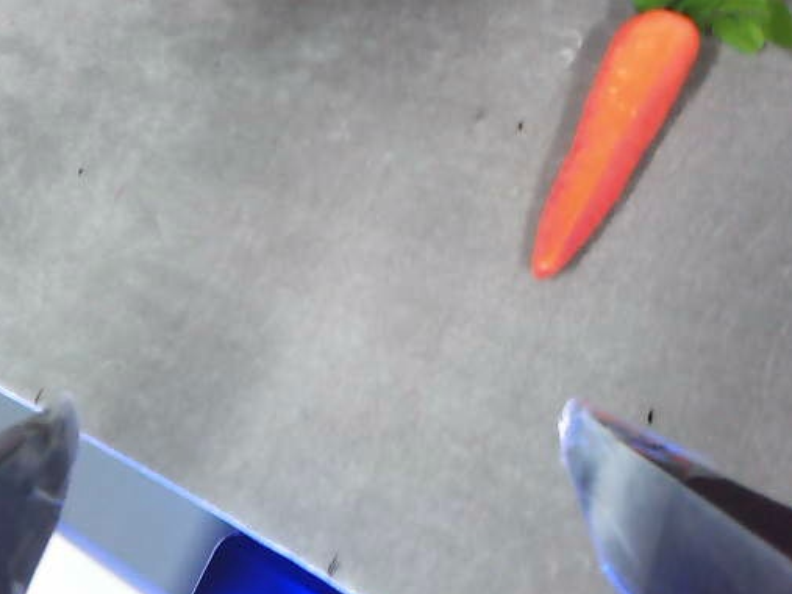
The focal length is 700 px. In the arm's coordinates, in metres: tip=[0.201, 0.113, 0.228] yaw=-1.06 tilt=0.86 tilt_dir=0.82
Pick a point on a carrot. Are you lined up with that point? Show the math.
Carrot: at (652, 52)
Spot straight below the gripper: (477, 535)
Error right in the picture ≈ 0.104 m
Error up in the picture ≈ 0.206 m
Picture right, in the arm's axes = (cos(yaw), sin(yaw)) = (cos(-1.06), sin(-1.06)) = (0.489, -0.872)
Picture up, in the arm's axes = (-sin(yaw), cos(yaw)) = (0.872, 0.489)
Move = error right · picture right + error up · picture up = 0.104 · (0.489, -0.872) + 0.206 · (0.872, 0.489) = (0.230, 0.010) m
Goal = tip + move = (0.201, 0.113) + (0.230, 0.010) = (0.431, 0.123) m
Distance to move = √(0.230² + 0.010²) = 0.230 m
Lined up (within 0.02 m)? 0.230 ≥ 0.02, so no
